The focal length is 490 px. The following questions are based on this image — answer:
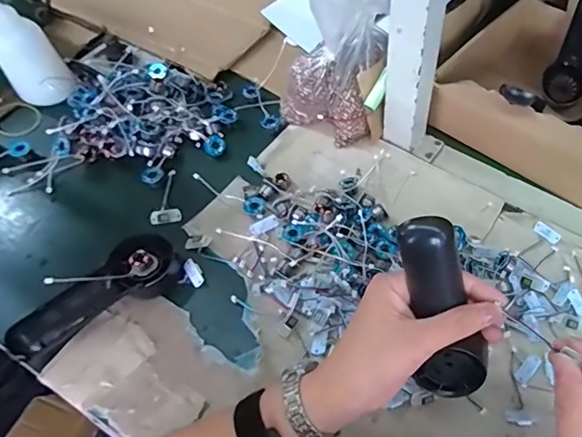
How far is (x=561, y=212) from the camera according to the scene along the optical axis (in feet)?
1.70

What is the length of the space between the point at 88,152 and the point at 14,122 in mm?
133

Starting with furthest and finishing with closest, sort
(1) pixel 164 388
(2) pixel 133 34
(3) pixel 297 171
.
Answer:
1. (2) pixel 133 34
2. (3) pixel 297 171
3. (1) pixel 164 388

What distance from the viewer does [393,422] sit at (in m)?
0.42

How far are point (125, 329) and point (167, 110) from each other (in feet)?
0.84

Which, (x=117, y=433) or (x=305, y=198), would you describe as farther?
(x=305, y=198)

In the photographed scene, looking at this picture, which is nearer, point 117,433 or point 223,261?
point 117,433

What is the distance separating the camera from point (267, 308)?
0.49m

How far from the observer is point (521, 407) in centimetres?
40.7

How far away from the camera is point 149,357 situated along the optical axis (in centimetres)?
49.1

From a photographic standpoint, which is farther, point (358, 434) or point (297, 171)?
point (297, 171)

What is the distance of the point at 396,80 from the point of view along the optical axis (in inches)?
20.33

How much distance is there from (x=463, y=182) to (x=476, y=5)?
267 millimetres

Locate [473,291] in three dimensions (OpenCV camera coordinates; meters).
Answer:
(0.136, 0.055, 0.343)

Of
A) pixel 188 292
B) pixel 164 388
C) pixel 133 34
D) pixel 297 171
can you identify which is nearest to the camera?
pixel 164 388

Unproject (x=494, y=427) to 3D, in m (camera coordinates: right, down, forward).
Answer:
(0.178, 0.184, 0.401)

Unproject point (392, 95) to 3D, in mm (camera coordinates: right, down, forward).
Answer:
(116, -138, 539)

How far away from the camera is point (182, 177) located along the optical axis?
1.965ft

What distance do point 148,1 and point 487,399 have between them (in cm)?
76.2

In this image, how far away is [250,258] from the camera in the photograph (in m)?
0.53

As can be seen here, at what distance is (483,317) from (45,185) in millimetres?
506

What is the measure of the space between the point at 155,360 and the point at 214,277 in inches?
3.62

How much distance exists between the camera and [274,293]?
49.5cm
